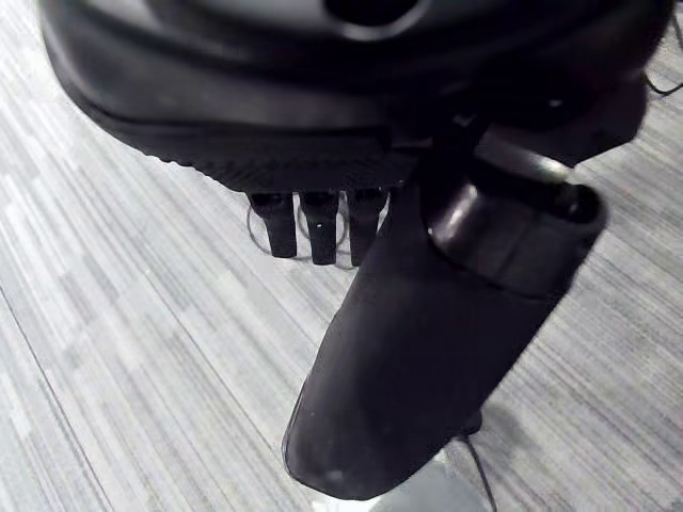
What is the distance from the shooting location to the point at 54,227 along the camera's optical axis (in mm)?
844

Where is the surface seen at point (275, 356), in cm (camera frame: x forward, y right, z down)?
(66.7, -16.9, 18.2)

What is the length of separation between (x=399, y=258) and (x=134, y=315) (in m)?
0.861

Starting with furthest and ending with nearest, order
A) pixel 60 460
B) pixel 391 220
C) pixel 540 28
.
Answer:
pixel 60 460 > pixel 391 220 > pixel 540 28

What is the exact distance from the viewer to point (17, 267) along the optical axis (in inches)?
32.88

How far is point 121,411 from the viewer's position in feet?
2.257

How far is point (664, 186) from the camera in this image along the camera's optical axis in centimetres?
61.0

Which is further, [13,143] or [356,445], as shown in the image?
[13,143]

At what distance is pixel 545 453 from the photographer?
0.545 meters

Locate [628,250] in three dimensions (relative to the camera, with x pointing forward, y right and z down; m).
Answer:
(0.595, 0.498, -0.034)

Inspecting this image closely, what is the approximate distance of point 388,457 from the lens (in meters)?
0.083

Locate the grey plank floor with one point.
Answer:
[127, 321]

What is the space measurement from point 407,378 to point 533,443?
0.625m

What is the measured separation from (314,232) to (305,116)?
0.084 meters

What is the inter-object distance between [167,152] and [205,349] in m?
0.723

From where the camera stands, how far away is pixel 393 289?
6.4cm

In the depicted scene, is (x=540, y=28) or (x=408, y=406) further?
(x=408, y=406)

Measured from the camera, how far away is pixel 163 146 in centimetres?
6.0
